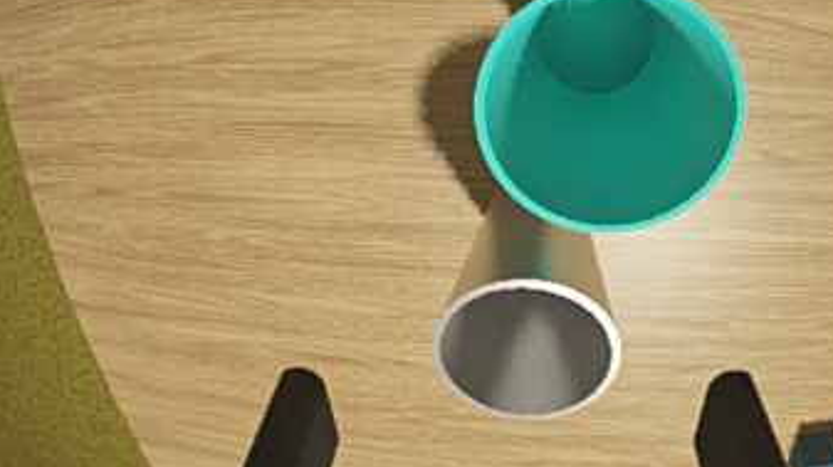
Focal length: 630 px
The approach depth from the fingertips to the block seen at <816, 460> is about seven inches.
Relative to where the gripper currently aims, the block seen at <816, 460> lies nine inches right and eleven inches down.
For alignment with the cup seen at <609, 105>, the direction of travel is right.
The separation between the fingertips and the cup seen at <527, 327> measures eight inches.
